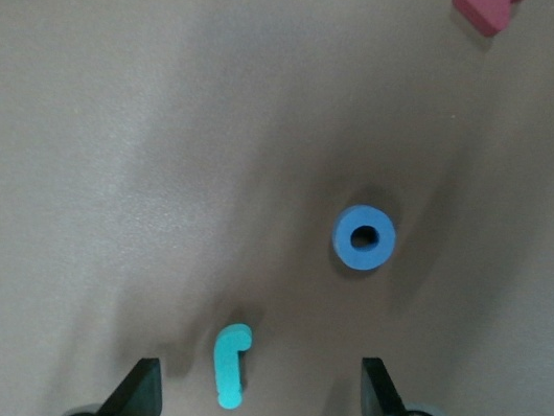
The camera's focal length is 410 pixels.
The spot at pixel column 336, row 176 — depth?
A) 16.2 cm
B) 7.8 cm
A
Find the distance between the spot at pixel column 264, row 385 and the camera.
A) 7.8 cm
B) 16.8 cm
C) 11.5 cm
B
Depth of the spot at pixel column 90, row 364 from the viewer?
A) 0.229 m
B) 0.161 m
B
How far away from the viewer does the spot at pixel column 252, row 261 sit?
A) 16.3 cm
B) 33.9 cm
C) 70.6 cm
A
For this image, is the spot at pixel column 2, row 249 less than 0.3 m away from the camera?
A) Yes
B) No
A
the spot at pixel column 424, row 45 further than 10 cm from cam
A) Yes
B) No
A
